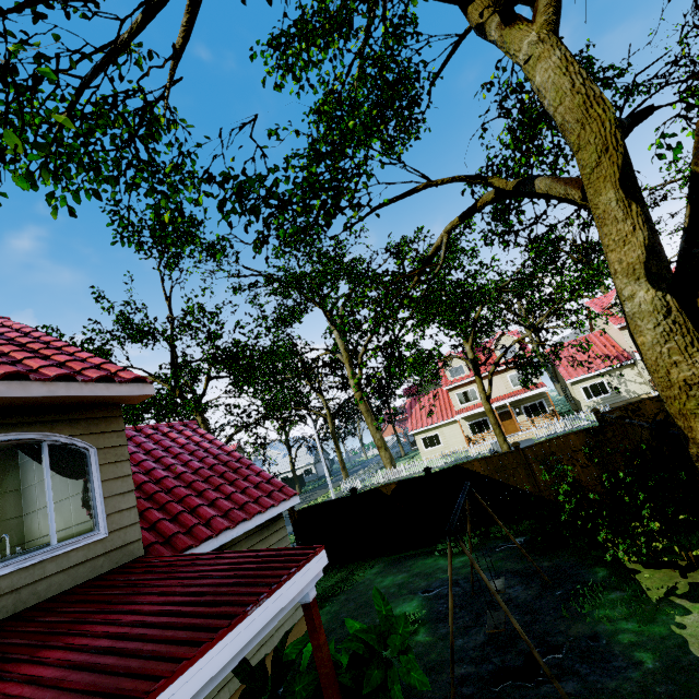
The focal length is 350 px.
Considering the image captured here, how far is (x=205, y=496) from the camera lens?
27.8 feet

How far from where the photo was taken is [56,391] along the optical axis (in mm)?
4832

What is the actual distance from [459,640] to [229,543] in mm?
5282

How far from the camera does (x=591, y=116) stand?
2775 millimetres

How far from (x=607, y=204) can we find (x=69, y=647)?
5.76 meters

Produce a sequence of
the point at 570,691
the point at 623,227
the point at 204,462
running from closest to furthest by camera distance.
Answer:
the point at 623,227, the point at 570,691, the point at 204,462

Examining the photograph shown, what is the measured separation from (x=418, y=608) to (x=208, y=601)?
7103 mm

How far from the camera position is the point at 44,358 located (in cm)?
546

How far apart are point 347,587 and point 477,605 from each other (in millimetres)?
4772

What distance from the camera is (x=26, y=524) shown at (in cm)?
662

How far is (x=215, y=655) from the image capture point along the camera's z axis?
262cm

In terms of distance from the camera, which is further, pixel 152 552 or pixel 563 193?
pixel 152 552

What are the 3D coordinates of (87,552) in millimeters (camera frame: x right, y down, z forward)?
(-3625, 2808, 4844)

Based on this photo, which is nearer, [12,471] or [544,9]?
[544,9]

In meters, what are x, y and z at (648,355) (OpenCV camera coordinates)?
(2.26, 0.05, 2.64)

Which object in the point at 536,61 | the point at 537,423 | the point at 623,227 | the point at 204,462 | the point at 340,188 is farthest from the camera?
the point at 537,423

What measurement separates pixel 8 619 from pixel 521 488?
12.0 m

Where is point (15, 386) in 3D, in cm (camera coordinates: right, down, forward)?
(-425, 47, 445)

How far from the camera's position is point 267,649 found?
8.02 m

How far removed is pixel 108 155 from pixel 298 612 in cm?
1069

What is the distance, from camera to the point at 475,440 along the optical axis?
32.8 metres

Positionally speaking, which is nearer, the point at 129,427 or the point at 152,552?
the point at 152,552

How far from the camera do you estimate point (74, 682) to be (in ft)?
8.09
